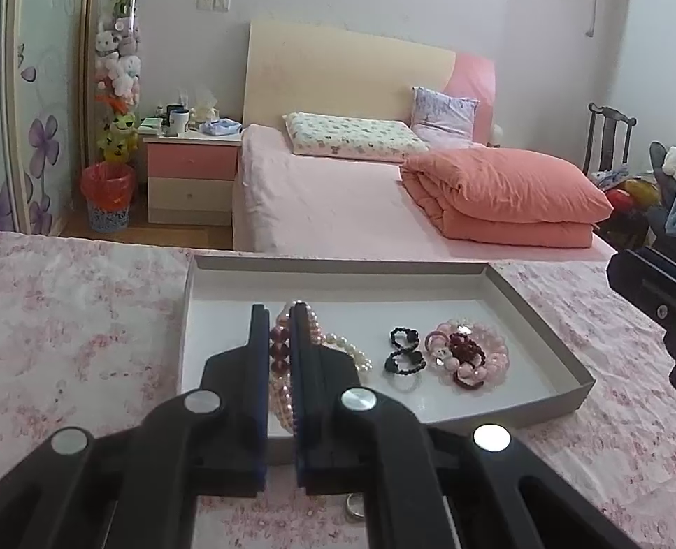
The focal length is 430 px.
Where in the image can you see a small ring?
[354,506]

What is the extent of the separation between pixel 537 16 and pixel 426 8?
86.1cm

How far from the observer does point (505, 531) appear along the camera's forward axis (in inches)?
2.05

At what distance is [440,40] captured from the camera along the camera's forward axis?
2.191m

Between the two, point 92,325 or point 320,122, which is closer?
point 92,325

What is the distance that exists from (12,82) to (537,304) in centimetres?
162.8

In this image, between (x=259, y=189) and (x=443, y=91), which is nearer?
(x=259, y=189)

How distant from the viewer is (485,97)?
92.09 inches

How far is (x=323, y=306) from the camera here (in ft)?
1.351

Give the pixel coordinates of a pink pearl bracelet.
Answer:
(281, 386)

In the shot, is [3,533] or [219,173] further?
[219,173]

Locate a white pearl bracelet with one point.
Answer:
(361, 361)

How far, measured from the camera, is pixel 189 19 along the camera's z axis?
5.954 feet

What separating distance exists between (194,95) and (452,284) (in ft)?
6.650

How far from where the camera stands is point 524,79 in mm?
2447

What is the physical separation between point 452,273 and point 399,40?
81.74 inches

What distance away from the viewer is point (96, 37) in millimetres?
1569

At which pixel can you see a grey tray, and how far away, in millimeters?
(547, 337), 380 millimeters

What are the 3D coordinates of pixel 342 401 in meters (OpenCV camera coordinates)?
(0.001, 0.024, 0.079)

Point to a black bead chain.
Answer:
(403, 351)

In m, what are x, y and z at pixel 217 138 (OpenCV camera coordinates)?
(-0.560, -0.631, 1.876)

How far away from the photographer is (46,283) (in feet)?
1.151
